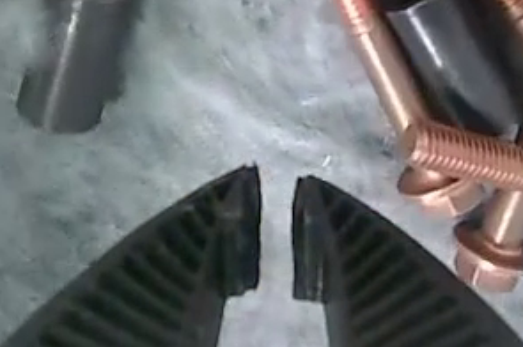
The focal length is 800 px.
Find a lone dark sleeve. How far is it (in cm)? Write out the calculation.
Pixel: (73, 39)
Opposite edges: (44, 38), (125, 57)
Apparent size = sqrt((125 - 44)^2 + (57 - 38)^2) = 83 px
True size ≈ 1.8 cm
Distance from the camera = focal length * true size / apparent size = 800 * 1.8 / 83 = 17.3 cm
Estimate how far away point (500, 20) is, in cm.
17.1
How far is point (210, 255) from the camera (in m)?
0.11
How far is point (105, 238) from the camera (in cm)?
20.0
